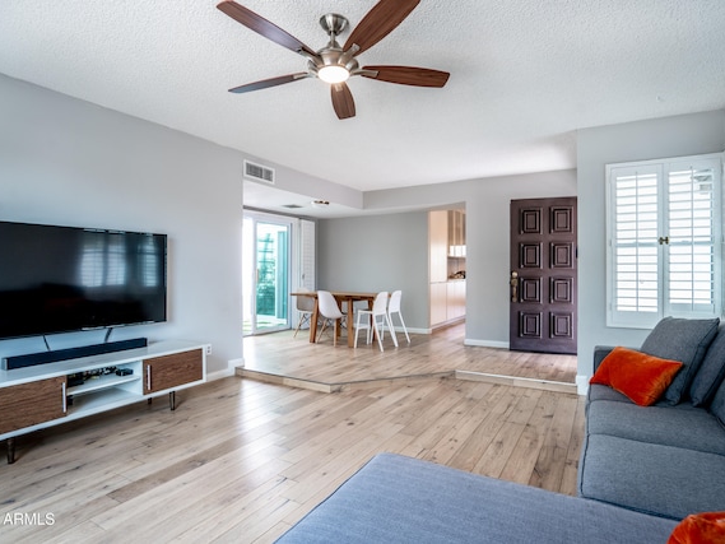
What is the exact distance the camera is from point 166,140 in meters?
3.85

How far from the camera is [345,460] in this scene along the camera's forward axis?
8.14 ft

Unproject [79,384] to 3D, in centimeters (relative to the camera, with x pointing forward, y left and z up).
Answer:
(294, 202, -80)

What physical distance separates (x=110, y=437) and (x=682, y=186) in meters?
4.82

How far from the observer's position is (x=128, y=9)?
7.06 feet

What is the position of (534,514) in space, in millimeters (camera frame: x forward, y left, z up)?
(1152, -493, -692)

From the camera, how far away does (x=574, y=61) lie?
2602mm

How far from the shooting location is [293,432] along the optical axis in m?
2.92

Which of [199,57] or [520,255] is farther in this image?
[520,255]

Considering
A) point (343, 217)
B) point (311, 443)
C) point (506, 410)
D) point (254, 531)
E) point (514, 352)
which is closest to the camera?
point (254, 531)

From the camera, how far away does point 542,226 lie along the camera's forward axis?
529 cm

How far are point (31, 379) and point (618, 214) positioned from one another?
4587 millimetres

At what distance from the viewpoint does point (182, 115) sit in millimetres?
3565

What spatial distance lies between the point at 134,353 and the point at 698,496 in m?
3.44

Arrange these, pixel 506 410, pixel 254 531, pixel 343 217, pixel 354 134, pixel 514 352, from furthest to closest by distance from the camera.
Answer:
1. pixel 343 217
2. pixel 514 352
3. pixel 354 134
4. pixel 506 410
5. pixel 254 531

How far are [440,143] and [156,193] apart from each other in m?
2.82

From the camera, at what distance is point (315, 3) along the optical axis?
6.87ft

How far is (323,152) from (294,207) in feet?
6.76

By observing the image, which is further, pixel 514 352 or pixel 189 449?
pixel 514 352

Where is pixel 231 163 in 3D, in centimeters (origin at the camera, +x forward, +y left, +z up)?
(448, 143, 119)

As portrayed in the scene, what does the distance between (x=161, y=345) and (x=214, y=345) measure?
79cm

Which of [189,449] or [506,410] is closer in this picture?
[189,449]

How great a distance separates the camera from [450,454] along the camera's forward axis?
2.55 metres
